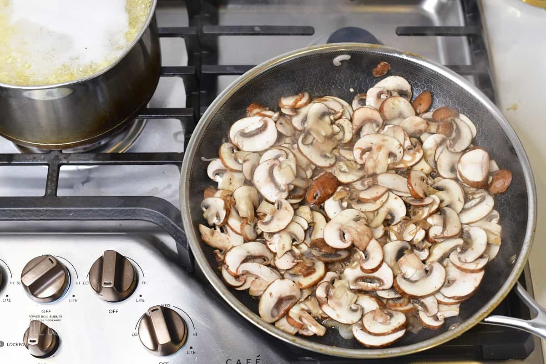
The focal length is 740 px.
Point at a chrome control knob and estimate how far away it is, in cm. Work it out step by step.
Location: (162, 331)
Edge pixels: (146, 311), (178, 350)
Apparent span = sqrt((178 - 146)**2 + (350 - 311)**2) = 50 px
Physical span ~ 4.2 cm
Distance from the camera = focal length * physical span / apparent span = 740 * 4.2 / 50 = 62.2 cm
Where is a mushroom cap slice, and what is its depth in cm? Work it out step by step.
Location: (422, 283)
Edge pixels: (397, 290), (445, 274)
Apparent span = sqrt((445 - 397)**2 + (290 - 274)**2) = 51 px
Physical span ~ 4.6 cm
Distance from the camera = focal length * physical span / apparent span = 740 * 4.6 / 51 = 66.7 cm
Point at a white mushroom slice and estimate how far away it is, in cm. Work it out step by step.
Location: (368, 278)
Edge pixels: (341, 276), (392, 279)
Apparent span = sqrt((392 - 341)**2 + (279 - 276)**2) = 51 px
Physical span ~ 4.7 cm
Distance from the camera = focal length * physical span / apparent span = 740 * 4.7 / 51 = 68.2 cm
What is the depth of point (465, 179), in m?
0.720
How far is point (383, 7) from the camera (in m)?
0.865
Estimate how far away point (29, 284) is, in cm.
62.4
